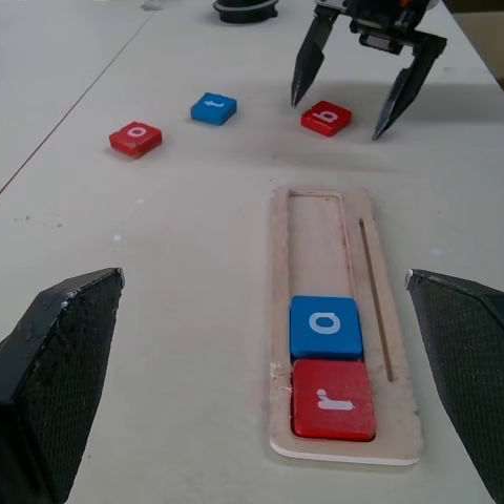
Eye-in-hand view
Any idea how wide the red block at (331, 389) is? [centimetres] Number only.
3.1
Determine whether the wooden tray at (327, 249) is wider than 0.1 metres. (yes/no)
No
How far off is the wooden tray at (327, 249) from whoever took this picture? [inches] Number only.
9.1
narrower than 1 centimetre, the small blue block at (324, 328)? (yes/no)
No
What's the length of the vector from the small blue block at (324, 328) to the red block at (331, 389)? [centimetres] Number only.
3.0
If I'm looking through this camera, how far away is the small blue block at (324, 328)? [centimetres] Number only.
18.9
